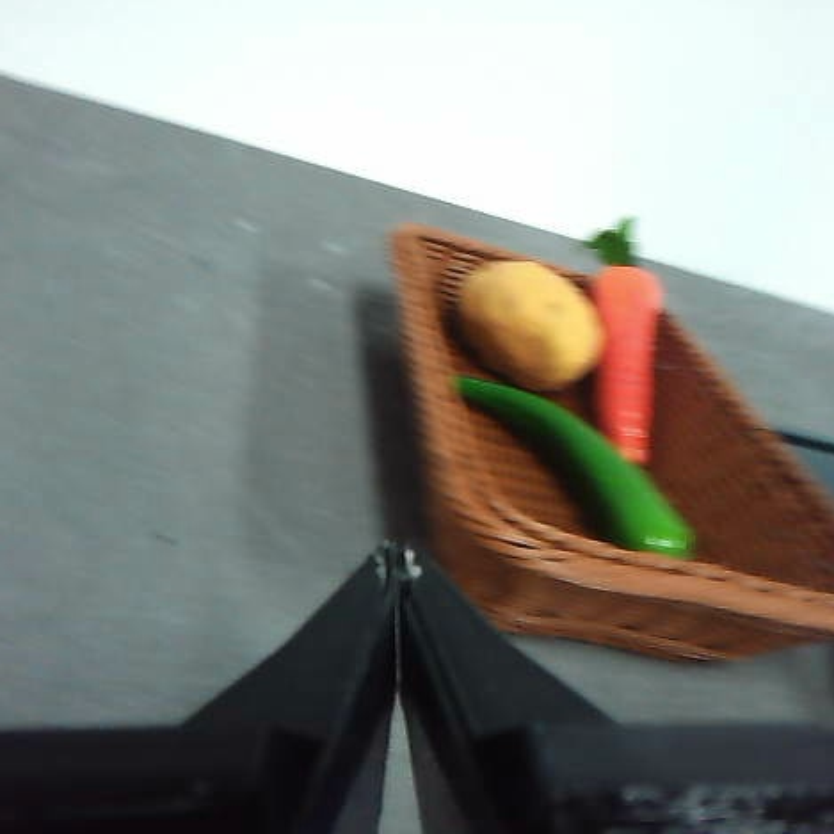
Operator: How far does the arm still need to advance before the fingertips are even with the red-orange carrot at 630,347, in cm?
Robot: 33.1 cm
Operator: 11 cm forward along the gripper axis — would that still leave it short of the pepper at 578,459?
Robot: Yes
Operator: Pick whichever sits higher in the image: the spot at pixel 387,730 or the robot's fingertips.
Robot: The robot's fingertips
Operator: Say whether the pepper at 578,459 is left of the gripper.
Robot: No
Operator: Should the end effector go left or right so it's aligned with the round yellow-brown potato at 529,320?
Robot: Right
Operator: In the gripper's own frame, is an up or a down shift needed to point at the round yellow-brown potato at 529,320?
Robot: Down
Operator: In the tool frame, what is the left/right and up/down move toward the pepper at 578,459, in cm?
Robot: 8.3 cm to the right, then 8.2 cm down
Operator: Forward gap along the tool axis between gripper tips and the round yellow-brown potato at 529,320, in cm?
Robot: 31.5 cm
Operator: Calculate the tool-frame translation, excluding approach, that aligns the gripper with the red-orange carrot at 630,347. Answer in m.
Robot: 0.129 m to the right, then 0.056 m down
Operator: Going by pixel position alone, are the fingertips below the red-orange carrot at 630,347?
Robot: Yes
